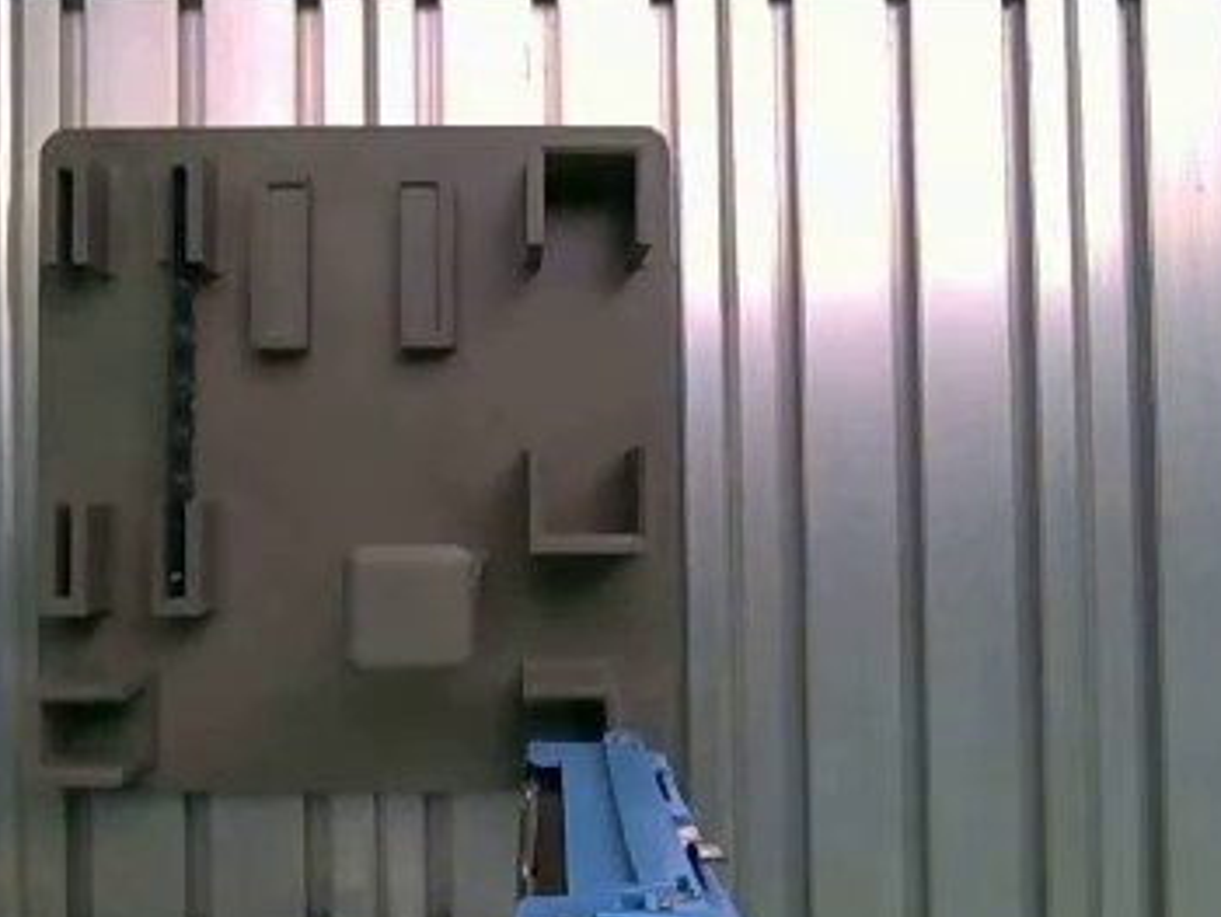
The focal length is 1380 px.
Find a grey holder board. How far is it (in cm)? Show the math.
Pixel: (357, 371)
Edges: (359, 130), (359, 789)
Apparent span = 789 - 130 = 659 px
Physical span ~ 21.4 cm
Depth = focal length * physical span / apparent span = 1380 * 21.4 / 659 = 44.8 cm
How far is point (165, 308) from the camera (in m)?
0.447
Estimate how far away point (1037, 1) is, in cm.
46.4
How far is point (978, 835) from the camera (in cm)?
45.7
